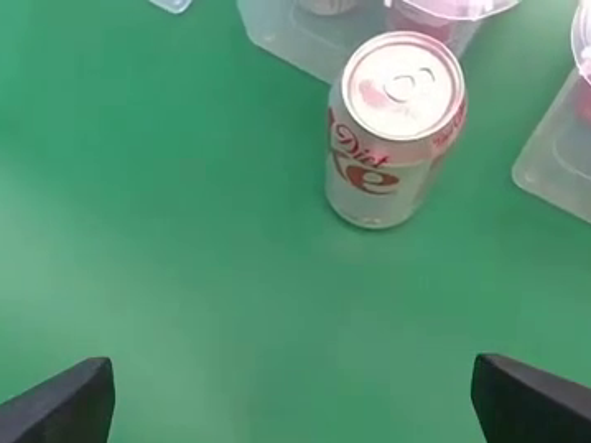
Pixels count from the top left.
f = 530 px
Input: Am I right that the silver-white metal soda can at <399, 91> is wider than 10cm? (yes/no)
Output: no
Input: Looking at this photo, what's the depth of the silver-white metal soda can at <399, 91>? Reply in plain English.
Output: Looks like 24.0cm.
